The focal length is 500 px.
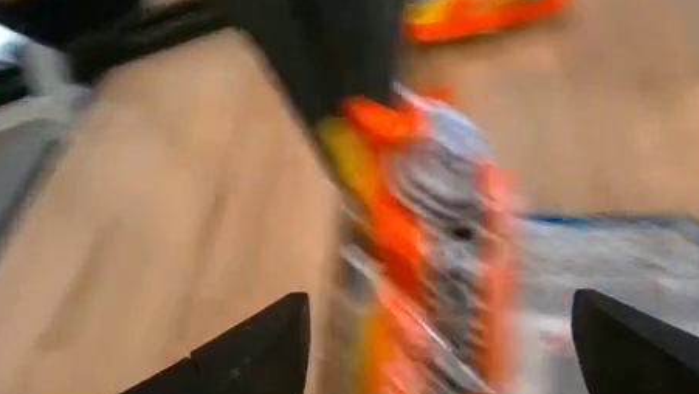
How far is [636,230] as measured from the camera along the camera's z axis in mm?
197

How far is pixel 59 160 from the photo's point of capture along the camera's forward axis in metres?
0.51

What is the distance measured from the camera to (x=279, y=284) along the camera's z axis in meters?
0.30

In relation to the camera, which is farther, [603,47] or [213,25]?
[213,25]

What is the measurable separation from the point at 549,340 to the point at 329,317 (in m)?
0.12

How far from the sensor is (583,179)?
25.5cm

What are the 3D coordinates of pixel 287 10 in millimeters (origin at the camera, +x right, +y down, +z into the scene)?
(-11, -35, 98)

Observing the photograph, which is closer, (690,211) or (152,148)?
(690,211)

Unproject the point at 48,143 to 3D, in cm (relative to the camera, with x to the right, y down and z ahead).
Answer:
(-30.4, -5.4, 54.5)

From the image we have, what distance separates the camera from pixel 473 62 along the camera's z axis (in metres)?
0.35

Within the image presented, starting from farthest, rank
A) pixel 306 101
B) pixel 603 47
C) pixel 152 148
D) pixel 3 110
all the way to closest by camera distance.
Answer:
pixel 3 110 > pixel 152 148 > pixel 603 47 > pixel 306 101

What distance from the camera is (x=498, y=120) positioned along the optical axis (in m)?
0.31

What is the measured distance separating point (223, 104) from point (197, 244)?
155 mm

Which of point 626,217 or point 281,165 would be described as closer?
point 626,217

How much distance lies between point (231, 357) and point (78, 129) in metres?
0.54

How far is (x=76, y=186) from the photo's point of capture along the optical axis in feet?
1.53

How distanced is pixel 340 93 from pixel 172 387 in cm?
5.8

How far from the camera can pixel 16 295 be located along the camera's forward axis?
397 mm

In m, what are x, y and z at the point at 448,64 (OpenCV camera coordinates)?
(0.072, -0.095, 0.362)

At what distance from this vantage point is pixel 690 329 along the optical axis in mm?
164

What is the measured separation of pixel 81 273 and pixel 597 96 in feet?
1.22

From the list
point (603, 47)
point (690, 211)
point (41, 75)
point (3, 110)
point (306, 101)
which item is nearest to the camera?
point (306, 101)

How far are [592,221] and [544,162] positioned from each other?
6.2cm
